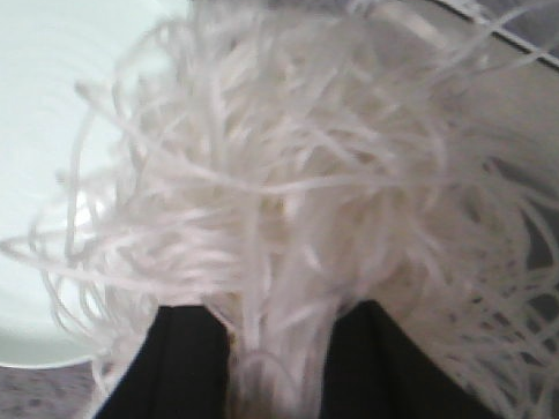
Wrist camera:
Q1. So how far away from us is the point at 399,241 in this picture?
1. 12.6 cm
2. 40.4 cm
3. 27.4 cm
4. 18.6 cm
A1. 1

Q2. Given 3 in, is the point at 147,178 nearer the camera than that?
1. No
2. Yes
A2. 1

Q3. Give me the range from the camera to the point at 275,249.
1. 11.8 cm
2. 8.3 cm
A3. 1

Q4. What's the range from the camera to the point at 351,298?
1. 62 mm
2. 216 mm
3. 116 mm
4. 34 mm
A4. 3

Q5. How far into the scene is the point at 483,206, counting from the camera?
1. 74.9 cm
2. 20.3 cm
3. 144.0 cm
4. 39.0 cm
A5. 2

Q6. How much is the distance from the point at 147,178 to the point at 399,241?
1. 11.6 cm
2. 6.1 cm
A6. 2

